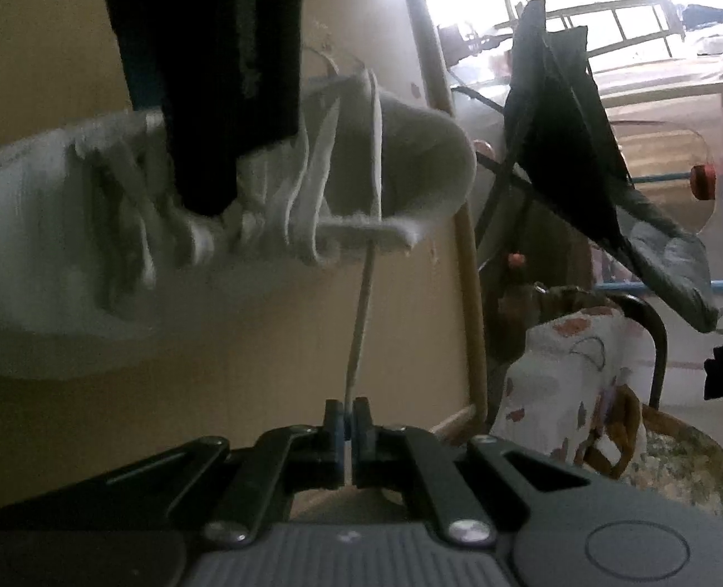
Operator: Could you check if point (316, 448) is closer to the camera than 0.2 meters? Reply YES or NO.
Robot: YES.
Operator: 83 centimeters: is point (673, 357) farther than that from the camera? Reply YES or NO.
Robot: YES.
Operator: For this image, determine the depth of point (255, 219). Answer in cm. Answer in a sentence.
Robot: Looking through the camera, point (255, 219) is about 10.4 centimeters away.
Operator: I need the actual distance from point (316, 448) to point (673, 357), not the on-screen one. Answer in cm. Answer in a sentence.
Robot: The vector from point (316, 448) to point (673, 357) has a length of 204.6 centimeters.
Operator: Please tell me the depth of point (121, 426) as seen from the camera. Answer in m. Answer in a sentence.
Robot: Along the camera's viewing axis, point (121, 426) is 0.141 meters out.
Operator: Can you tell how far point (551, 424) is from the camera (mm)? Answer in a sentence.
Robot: The range from the camera to point (551, 424) is 745 millimeters.
